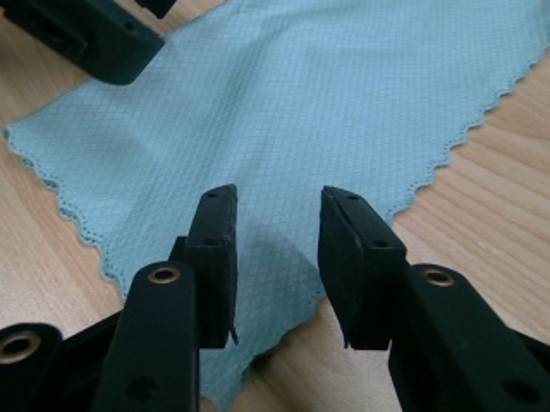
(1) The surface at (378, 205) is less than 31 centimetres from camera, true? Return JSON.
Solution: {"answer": true}
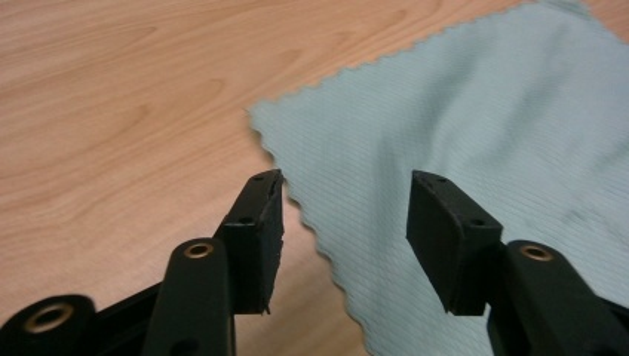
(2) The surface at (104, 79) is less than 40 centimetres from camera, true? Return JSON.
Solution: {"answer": true}
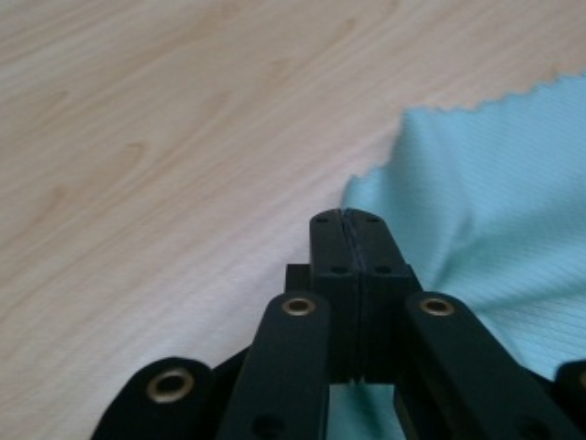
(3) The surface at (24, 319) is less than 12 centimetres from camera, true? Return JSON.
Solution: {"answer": false}
